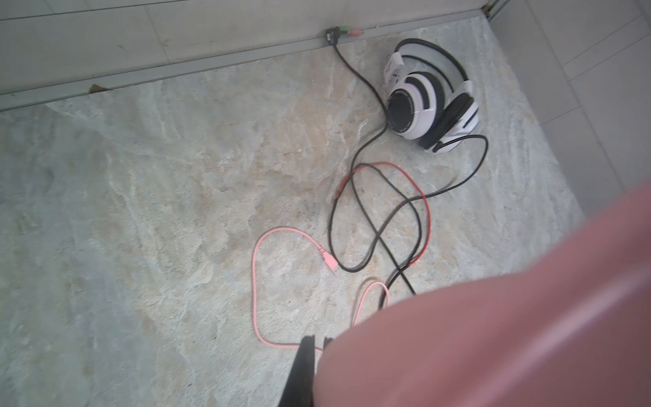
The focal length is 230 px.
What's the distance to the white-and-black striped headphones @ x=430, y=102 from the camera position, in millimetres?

358

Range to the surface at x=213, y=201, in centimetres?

34.5

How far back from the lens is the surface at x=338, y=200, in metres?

0.394

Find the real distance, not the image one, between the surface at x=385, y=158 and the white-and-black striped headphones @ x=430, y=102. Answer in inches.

4.3

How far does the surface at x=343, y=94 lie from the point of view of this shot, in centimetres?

43.4

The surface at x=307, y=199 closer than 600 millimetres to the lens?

yes

